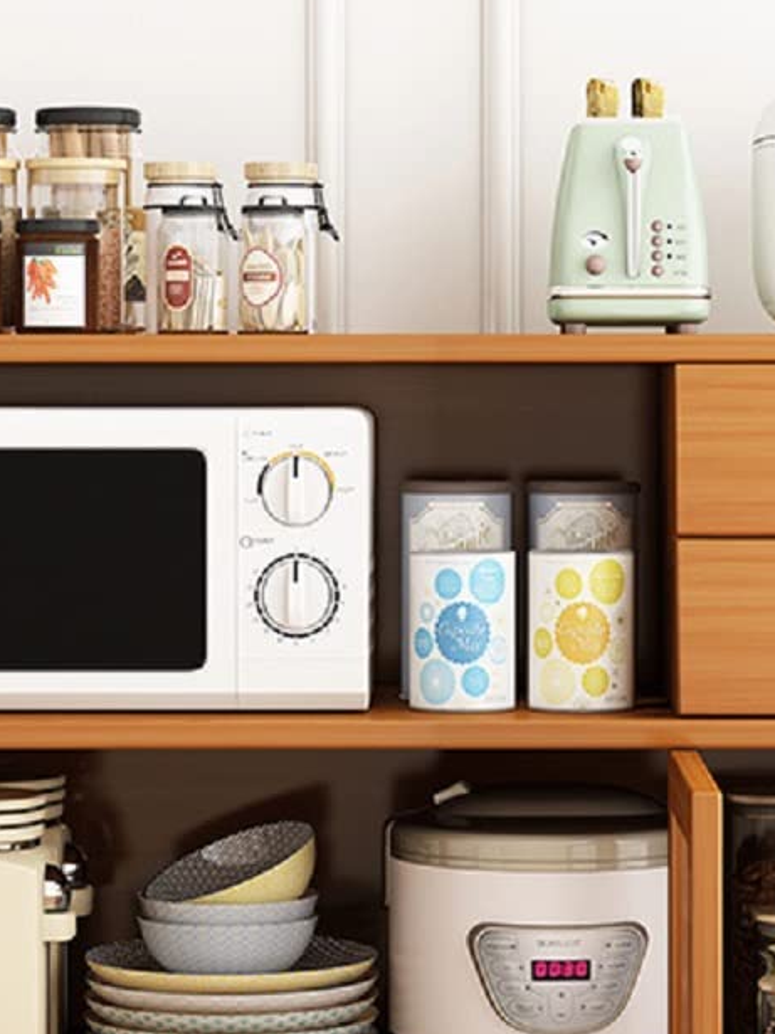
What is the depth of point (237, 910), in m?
2.676
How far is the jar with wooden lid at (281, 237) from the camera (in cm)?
260.9
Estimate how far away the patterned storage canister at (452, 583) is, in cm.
259.4
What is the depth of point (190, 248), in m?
2.625
